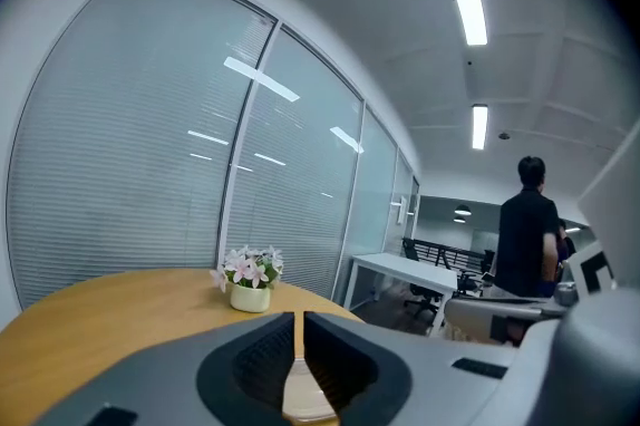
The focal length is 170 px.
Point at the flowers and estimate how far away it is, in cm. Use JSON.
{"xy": [248, 269], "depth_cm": 44.7}
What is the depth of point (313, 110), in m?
1.004
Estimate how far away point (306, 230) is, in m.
1.180
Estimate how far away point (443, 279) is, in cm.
117.7
